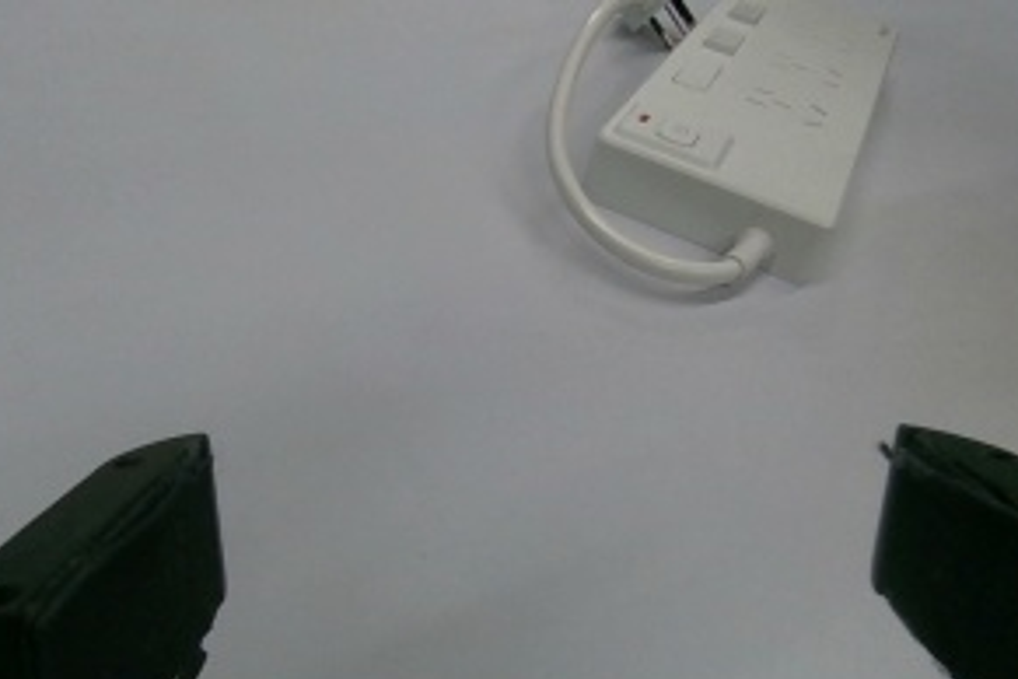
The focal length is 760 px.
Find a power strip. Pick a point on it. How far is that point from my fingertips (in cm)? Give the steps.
Where the fingertips would meet: pixel (538, 463), depth ~ 11.2 cm
Power strip: pixel (729, 148), depth ~ 26.9 cm
Forward = object depth - fingertip depth = 26.9 - 11.2 = 15.7 cm
Right of the fingertips ~ 8.3 cm
Down from the fingertips ~ -10.3 cm
Total distance = sqrt(forward**2 + right**2 + down**2) = sqrt(15.7**2 + 8.3**2 + (-10.3)**2) = 20.5 cm
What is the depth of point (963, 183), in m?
0.332
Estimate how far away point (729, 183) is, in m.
0.253
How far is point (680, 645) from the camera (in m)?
0.166
